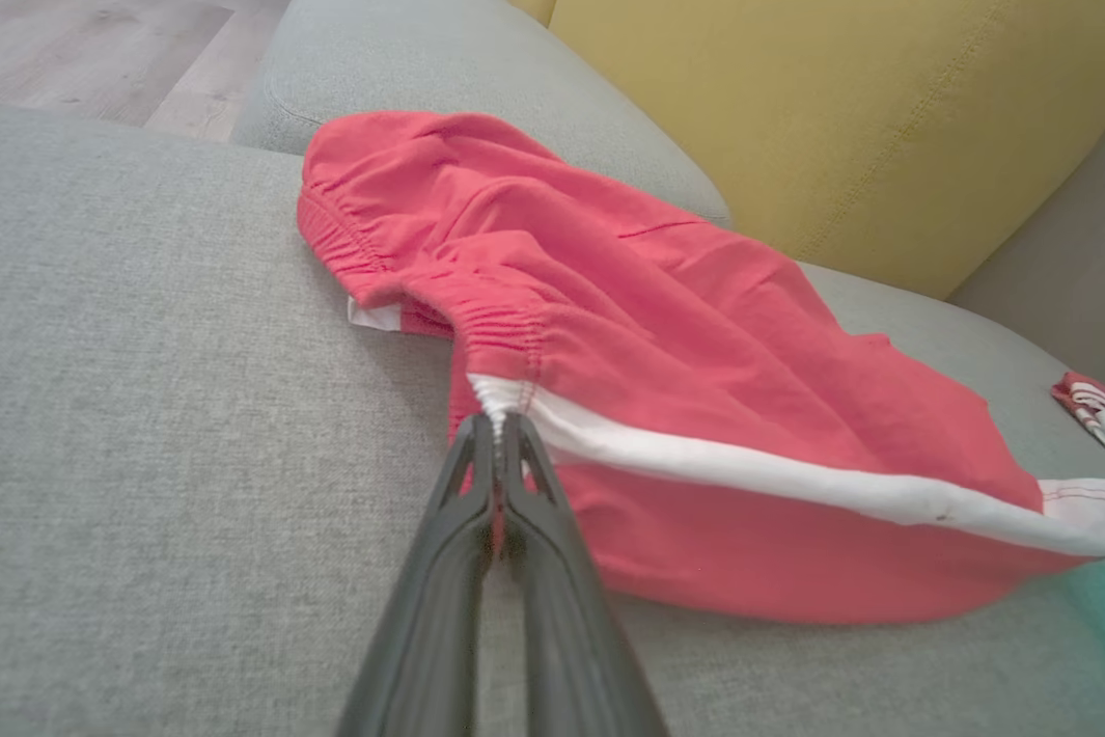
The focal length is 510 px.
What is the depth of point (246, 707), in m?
0.098
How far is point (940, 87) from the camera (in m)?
0.469
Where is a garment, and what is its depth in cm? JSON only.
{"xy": [661, 384], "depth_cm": 14.0}
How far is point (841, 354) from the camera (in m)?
0.208
